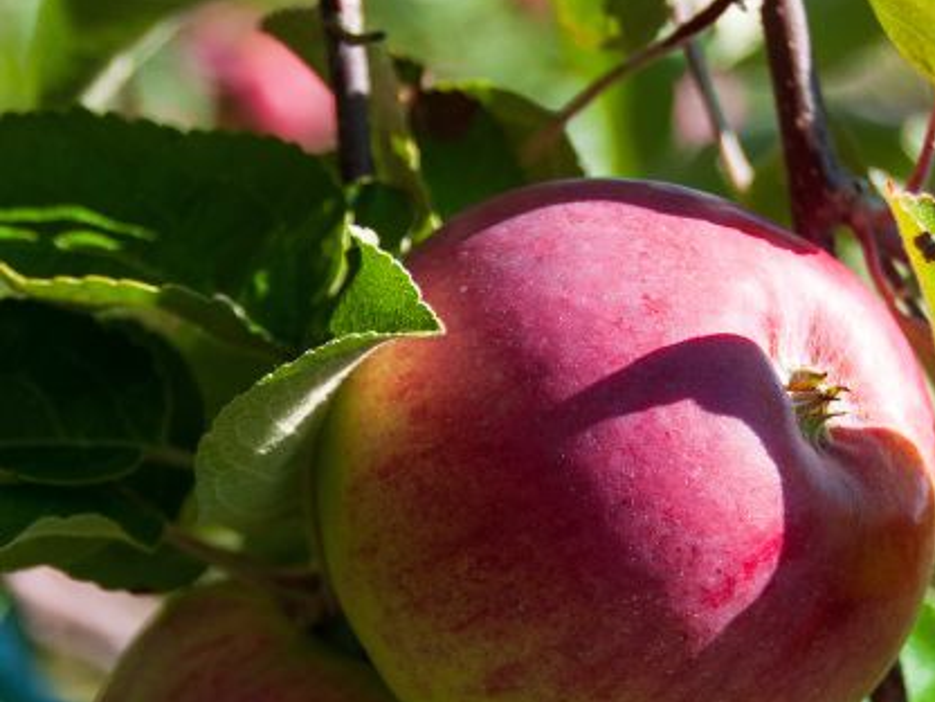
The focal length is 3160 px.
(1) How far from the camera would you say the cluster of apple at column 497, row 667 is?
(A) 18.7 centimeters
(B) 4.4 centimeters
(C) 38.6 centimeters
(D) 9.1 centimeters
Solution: (C) 38.6 centimeters
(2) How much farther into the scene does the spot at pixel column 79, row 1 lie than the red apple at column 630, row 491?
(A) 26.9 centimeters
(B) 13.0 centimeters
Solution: (B) 13.0 centimeters
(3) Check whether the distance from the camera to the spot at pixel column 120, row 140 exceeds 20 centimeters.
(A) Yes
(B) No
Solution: (A) Yes
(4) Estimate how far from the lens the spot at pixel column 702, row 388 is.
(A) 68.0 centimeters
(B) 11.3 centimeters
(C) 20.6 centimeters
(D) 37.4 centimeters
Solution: (D) 37.4 centimeters
